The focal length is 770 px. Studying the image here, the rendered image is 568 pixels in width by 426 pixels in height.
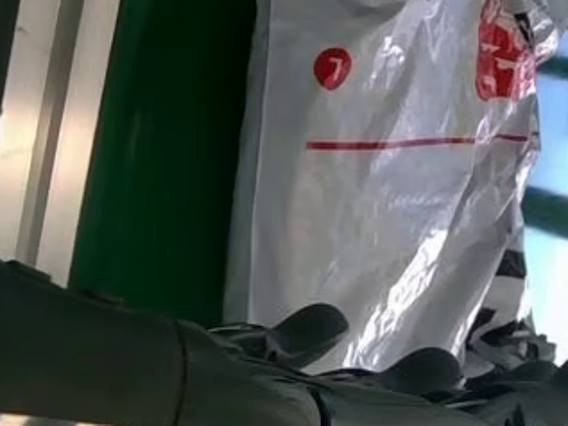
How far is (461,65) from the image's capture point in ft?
1.436

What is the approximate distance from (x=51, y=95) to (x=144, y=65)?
4.6cm

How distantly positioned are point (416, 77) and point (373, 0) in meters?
0.056

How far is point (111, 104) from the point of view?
0.345m

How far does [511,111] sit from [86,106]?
285 mm

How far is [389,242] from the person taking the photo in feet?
1.396

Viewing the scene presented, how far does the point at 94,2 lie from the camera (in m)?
0.318

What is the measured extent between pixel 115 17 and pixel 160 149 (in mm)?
68

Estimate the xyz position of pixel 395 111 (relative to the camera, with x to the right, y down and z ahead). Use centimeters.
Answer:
(5.8, -5.2, 39.1)

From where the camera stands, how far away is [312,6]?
1.154ft

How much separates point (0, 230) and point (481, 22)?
0.281 meters

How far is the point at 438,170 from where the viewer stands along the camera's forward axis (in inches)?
17.51

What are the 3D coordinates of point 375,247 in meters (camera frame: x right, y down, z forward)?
(0.051, 0.019, 0.416)

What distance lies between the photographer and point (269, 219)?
0.365m

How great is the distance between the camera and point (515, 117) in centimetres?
50.8

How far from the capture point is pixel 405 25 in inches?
14.87

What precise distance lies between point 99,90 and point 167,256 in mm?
99

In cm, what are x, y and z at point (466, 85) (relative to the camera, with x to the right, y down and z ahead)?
(10.9, -7.6, 44.7)
